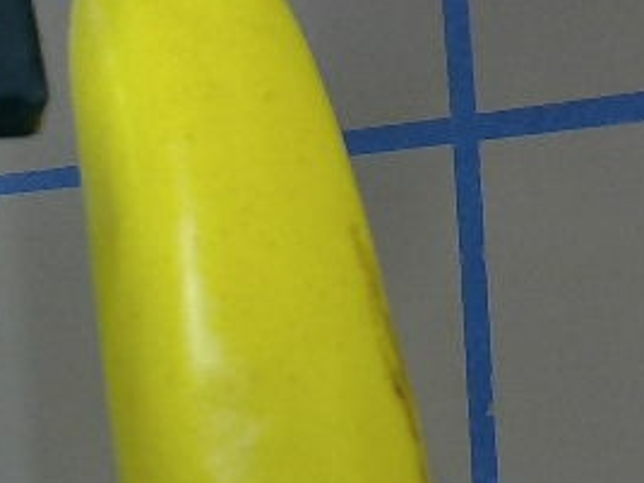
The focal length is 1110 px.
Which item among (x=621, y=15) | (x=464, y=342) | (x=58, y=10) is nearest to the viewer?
(x=621, y=15)

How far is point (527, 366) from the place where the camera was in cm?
41.0

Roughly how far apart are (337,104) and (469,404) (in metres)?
0.128

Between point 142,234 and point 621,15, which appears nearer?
point 142,234

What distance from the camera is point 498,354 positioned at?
0.415m

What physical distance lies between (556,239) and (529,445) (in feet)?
0.246

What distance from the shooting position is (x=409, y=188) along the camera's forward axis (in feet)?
1.413

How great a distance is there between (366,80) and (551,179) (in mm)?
83

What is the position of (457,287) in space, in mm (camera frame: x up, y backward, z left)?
(-17, -422, -50)

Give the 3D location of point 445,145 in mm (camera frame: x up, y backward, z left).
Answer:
(36, -423, -46)

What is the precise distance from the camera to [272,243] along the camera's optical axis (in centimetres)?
12.8

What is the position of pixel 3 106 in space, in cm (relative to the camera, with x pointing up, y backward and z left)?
(1.7, -13.3, 3.9)

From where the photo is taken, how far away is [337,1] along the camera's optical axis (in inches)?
17.53

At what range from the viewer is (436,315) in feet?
1.400

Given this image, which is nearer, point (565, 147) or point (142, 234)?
point (142, 234)

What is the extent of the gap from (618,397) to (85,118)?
29.3cm

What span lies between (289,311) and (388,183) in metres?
0.312

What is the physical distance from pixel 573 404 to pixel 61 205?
254mm

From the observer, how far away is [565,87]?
40.1 centimetres

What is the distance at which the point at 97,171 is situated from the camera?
0.452 ft

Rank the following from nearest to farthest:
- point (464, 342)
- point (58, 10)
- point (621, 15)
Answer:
point (621, 15) → point (464, 342) → point (58, 10)

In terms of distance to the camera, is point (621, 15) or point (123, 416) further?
point (621, 15)

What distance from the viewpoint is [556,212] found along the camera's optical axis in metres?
0.403
